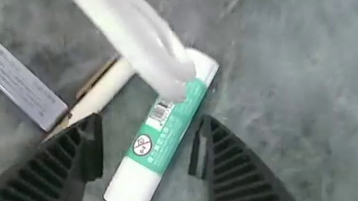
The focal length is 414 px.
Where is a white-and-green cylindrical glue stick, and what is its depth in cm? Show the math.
Location: (157, 134)
Edges: (143, 122), (180, 142)
Apparent size = sqrt((180 - 143)^2 + (142 - 122)^2) = 42 px
Physical size: about 1.9 cm
Distance from the camera = focal length * physical size / apparent size = 414 * 1.9 / 42 = 18.7 cm
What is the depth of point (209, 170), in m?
0.106
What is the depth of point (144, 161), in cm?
18.4
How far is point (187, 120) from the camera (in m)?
0.191
